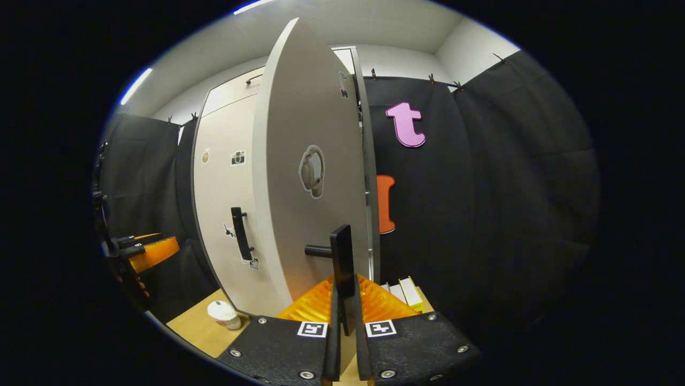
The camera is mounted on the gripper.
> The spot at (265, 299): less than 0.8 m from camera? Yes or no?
yes
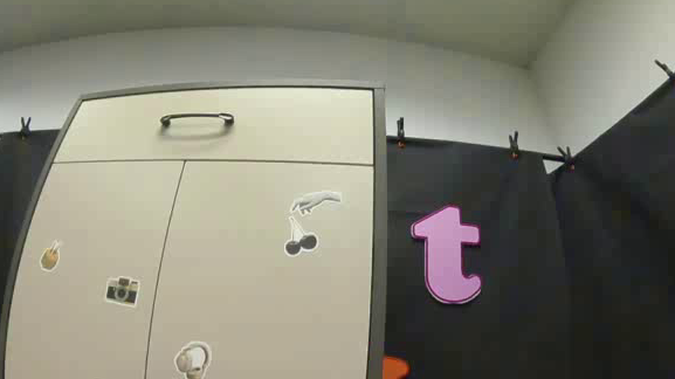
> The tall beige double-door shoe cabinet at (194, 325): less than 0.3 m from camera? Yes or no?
no
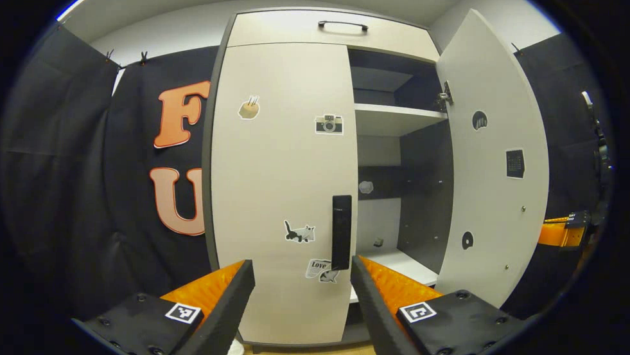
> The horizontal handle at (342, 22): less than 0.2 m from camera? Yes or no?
no
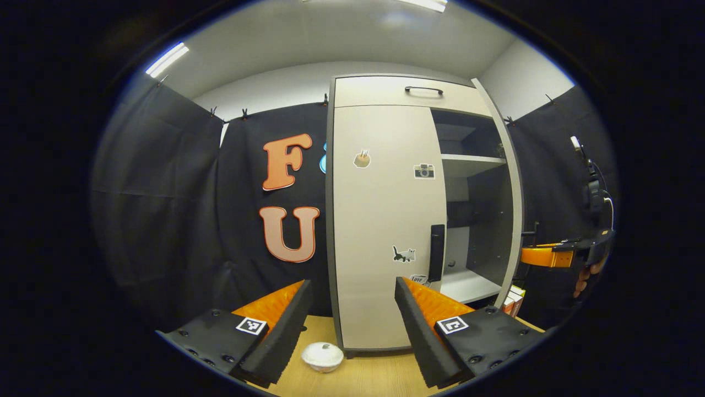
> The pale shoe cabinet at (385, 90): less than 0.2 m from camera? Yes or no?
no
